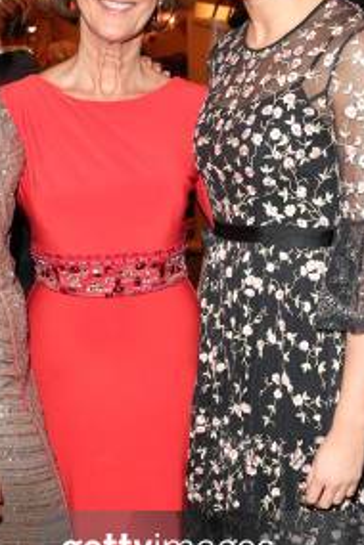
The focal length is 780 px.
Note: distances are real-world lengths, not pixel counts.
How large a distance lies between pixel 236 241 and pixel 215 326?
19cm

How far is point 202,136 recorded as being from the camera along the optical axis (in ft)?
5.46

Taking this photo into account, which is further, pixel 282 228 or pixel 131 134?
pixel 131 134

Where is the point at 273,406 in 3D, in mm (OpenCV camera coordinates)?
(184, 272, 1571)

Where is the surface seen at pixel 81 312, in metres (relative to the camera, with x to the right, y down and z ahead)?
(-0.23, 0.09, 1.81)

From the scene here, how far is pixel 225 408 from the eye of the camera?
1.66 meters

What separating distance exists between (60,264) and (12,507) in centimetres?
57

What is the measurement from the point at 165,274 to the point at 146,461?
462 millimetres

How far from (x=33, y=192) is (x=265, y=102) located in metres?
0.60

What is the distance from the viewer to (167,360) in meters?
1.85

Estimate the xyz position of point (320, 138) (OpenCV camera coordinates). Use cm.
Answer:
(24, -23, 144)

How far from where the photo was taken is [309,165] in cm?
146

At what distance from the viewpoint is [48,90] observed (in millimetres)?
1873

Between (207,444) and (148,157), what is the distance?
2.19 ft

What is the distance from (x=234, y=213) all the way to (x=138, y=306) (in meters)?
0.38

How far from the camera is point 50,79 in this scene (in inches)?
75.5

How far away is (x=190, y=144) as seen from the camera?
1.85 metres

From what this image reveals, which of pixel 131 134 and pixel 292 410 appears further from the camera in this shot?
pixel 131 134

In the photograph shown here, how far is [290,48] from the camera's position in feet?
4.93

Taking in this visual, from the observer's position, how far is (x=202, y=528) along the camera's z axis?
1.72 metres
